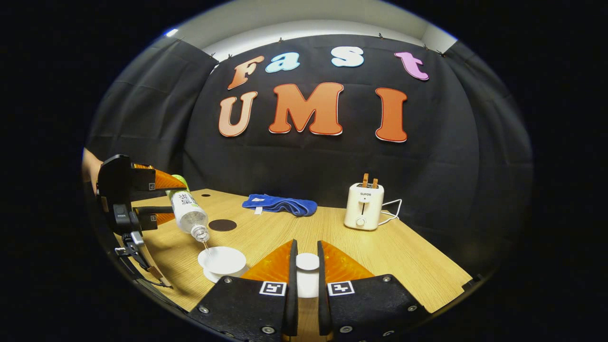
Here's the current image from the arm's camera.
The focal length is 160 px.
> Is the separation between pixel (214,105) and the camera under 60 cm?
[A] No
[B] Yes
A
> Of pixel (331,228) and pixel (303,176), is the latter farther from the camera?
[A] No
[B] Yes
B
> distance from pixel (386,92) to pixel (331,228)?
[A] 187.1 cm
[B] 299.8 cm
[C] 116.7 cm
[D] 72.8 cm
D
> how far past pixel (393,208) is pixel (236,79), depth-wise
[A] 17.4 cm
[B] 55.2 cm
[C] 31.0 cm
A
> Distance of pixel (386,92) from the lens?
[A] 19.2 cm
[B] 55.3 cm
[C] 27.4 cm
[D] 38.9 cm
B
